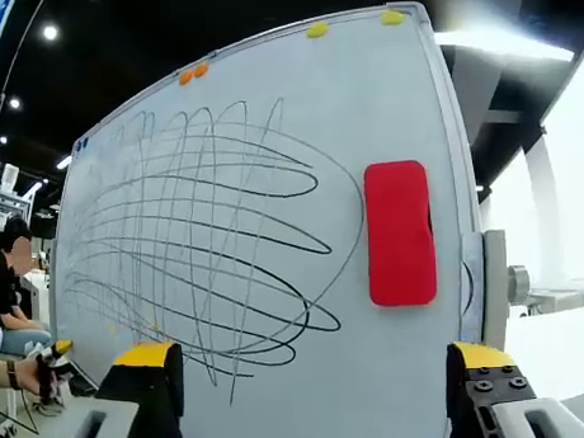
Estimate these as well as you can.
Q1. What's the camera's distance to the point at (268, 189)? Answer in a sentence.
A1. It's roughly 261 millimetres from the lens.

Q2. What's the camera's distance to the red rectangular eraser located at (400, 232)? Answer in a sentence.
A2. It's roughly 194 millimetres from the lens.

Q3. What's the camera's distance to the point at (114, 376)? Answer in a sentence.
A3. It's roughly 69 millimetres from the lens.

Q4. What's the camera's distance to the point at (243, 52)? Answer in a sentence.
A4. It's roughly 329 millimetres from the lens.

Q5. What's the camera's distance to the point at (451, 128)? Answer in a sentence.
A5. It's roughly 199 millimetres from the lens.

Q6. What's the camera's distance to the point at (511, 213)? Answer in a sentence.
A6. It's roughly 2766 millimetres from the lens.

